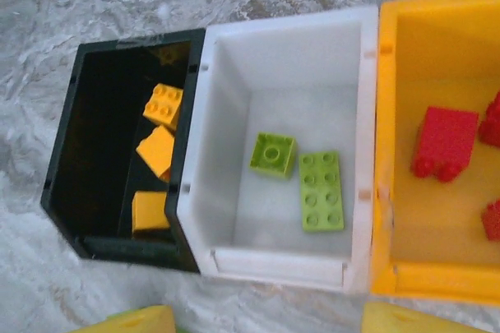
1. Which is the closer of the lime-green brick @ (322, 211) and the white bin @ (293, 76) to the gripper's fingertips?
lime-green brick
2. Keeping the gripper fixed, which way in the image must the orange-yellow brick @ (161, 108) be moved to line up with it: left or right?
right
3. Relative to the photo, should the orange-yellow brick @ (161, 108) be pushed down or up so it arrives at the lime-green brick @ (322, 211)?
down
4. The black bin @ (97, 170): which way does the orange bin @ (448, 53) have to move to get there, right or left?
left
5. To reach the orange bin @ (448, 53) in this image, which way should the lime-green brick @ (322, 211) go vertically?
up
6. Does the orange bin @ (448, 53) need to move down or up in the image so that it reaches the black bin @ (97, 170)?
down
